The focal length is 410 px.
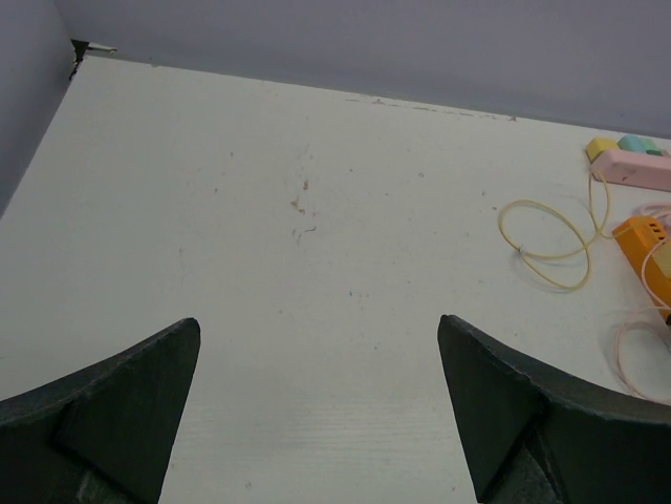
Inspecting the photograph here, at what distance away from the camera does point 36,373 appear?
0.337 meters

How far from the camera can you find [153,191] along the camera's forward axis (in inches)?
18.01

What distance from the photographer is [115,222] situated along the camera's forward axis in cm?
42.8

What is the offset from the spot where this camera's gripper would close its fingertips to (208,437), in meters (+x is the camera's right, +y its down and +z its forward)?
(-0.103, 0.126, 0.187)

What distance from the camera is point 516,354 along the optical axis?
10.4 centimetres

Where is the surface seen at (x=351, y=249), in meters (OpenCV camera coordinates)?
(0.011, -0.007, 0.466)

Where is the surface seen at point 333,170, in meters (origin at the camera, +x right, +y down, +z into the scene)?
(-0.011, -0.109, 0.528)

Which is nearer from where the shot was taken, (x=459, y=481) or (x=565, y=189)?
(x=459, y=481)

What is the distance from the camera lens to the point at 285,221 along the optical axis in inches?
18.50

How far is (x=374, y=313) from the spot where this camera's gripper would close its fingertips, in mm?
285

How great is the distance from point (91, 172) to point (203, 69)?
0.255m

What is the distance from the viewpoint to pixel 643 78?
666 mm

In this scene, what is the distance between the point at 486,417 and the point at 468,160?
1.774ft

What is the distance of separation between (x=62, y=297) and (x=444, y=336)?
1.233ft

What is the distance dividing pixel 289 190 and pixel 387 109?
230 millimetres

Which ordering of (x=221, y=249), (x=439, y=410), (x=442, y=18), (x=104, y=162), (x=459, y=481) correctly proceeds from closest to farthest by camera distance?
1. (x=459, y=481)
2. (x=439, y=410)
3. (x=221, y=249)
4. (x=104, y=162)
5. (x=442, y=18)

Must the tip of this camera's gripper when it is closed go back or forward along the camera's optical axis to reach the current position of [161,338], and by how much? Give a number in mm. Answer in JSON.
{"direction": "back", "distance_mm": 28}

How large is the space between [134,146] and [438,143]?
1.339 ft

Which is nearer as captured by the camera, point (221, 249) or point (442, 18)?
point (221, 249)

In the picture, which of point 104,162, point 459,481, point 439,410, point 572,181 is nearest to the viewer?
point 459,481

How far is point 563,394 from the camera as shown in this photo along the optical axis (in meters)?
0.077

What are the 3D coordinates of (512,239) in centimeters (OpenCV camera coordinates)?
(21.7, -2.0, 52.1)

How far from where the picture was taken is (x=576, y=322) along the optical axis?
47.0 cm

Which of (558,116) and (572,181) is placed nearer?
(572,181)

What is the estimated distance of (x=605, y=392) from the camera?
0.081m

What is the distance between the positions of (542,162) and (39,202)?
661 mm

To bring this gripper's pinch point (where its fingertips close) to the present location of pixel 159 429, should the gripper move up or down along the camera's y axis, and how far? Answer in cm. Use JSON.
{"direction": "down", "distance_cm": 2.5}
